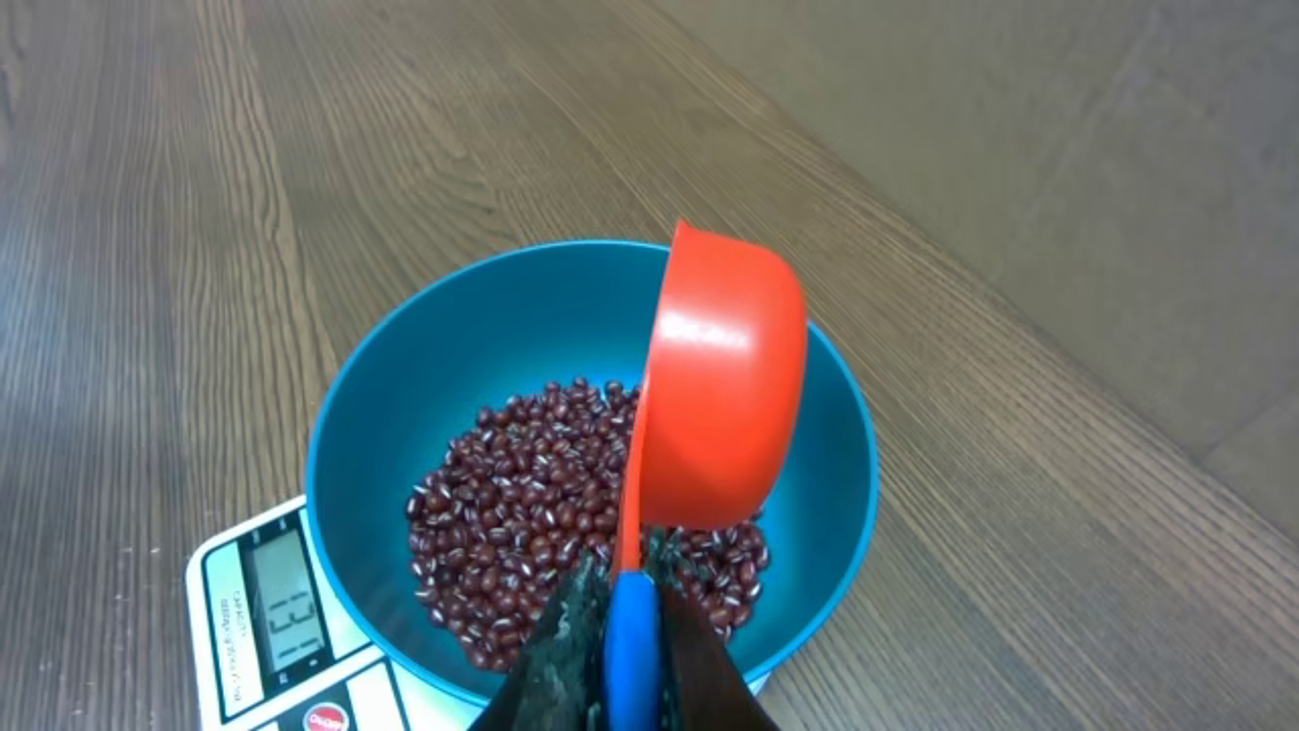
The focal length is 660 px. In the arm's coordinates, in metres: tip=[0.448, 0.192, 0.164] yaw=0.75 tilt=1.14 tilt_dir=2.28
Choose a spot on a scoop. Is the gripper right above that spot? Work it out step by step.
Scoop: at (723, 386)
Going straight down, the gripper lands: below the picture
Gap right in the picture ~ 0.013 m
Gap up in the picture ~ 0.036 m
Picture right, in the arm's axes = (cos(yaw), sin(yaw)) = (cos(0.75), sin(0.75)) = (0.732, 0.682)
Picture up, in the arm's axes = (-sin(yaw), cos(yaw)) = (-0.682, 0.732)
Move = gap right * picture right + gap up * picture up = 0.013 * (0.732, 0.682) + 0.036 * (-0.682, 0.732) = (-0.015, 0.035) m
Goal = tip + move = (0.448, 0.192) + (-0.015, 0.035) = (0.433, 0.227) m
Length of the move = sqrt((-0.015)**2 + 0.035**2) = 0.038 m
Lined up (within 0.02 m)? 0.038 >= 0.02, so no
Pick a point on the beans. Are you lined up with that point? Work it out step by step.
Beans: at (516, 498)
Going straight down, the gripper lands: below the picture
Gap right in the picture ~ -0.036 m
Gap up in the picture ~ 0.082 m
Picture right, in the arm's axes = (cos(yaw), sin(yaw)) = (cos(0.75), sin(0.75)) = (0.732, 0.682)
Picture up, in the arm's axes = (-sin(yaw), cos(yaw)) = (-0.682, 0.732)
Move = gap right * picture right + gap up * picture up = -0.036 * (0.732, 0.682) + 0.082 * (-0.682, 0.732) = (-0.082, 0.035) m
Goal = tip + move = (0.448, 0.192) + (-0.082, 0.035) = (0.366, 0.227) m
Length of the move = sqrt((-0.082)**2 + 0.035**2) = 0.089 m
Lined up (within 0.02 m)? 0.089 >= 0.02, so no
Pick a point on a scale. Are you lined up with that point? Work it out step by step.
Scale: at (266, 597)
Going straight down, the gripper lands: below the picture
Gap right in the picture ~ -0.128 m
Gap up in the picture ~ 0.056 m
Picture right, in the arm's axes = (cos(yaw), sin(yaw)) = (cos(0.75), sin(0.75)) = (0.732, 0.682)
Picture up, in the arm's axes = (-sin(yaw), cos(yaw)) = (-0.682, 0.732)
Move = gap right * picture right + gap up * picture up = -0.128 * (0.732, 0.682) + 0.056 * (-0.682, 0.732) = (-0.132, -0.046) m
Goal = tip + move = (0.448, 0.192) + (-0.132, -0.046) = (0.316, 0.146) m
Length of the move = sqrt((-0.132)**2 + (-0.046)**2) = 0.140 m
Lined up (within 0.02 m)? 0.140 >= 0.02, so no
